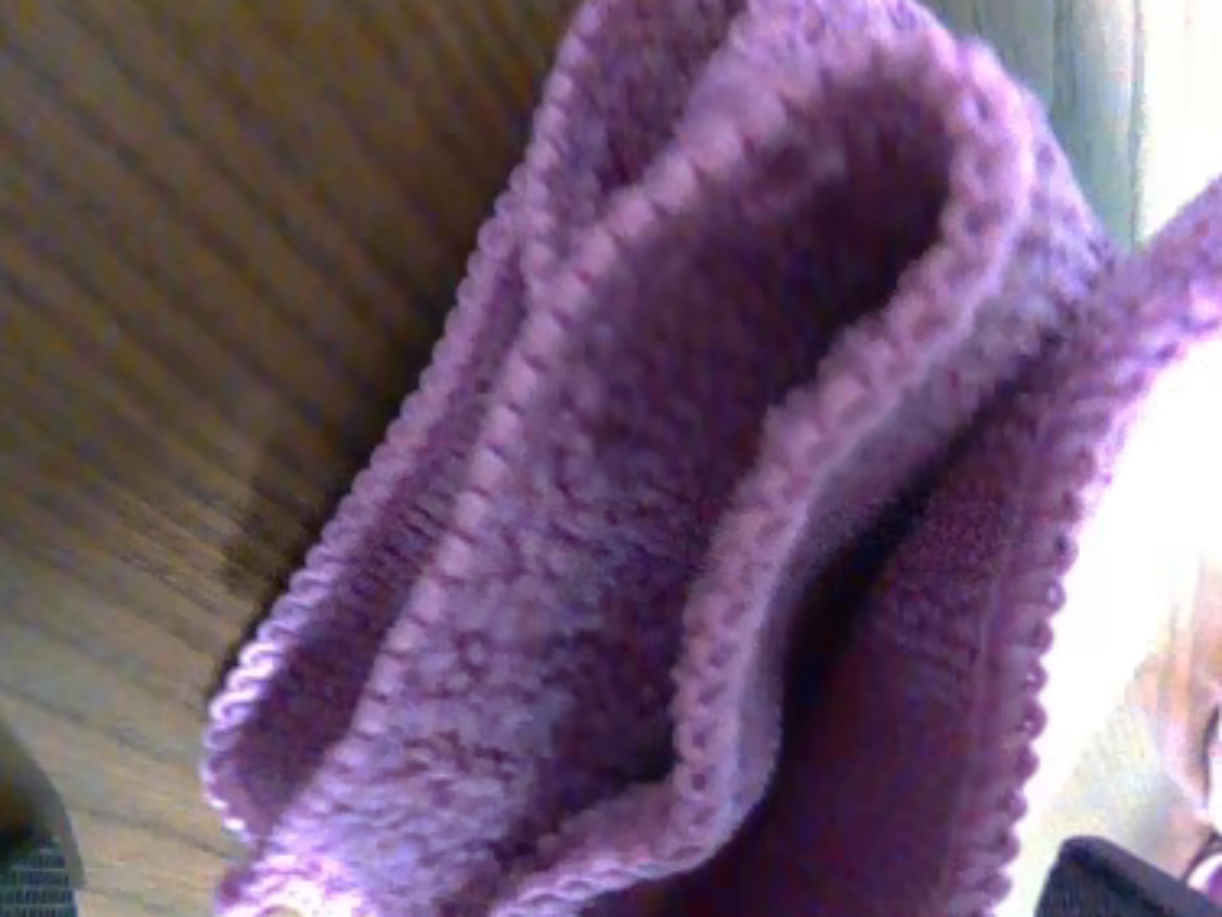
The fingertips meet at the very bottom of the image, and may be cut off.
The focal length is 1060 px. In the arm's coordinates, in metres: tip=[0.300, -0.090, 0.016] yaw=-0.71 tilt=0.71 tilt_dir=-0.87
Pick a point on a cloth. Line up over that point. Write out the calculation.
Cloth: pixel (622, 717)
Where the gripper would land: (531, 885)
Gap right in the picture ≈ 0.001 m
Gap up in the picture ≈ 0.027 m
Picture right, in the arm's axes = (cos(yaw), sin(yaw)) = (cos(-0.71), sin(-0.71)) = (0.758, -0.652)
Picture up, in the arm's axes = (-sin(yaw), cos(yaw)) = (0.652, 0.758)
Move = gap right × picture right + gap up × picture up = 0.001 × (0.758, -0.652) + 0.027 × (0.652, 0.758) = (0.018, 0.020) m
Goal = tip + move = (0.300, -0.090) + (0.018, 0.020) = (0.318, -0.070) m
Length of the move = √(0.018² + 0.020²) = 0.027 m
Lined up already (within 0.02 m)? 0.027 ≥ 0.02, so no
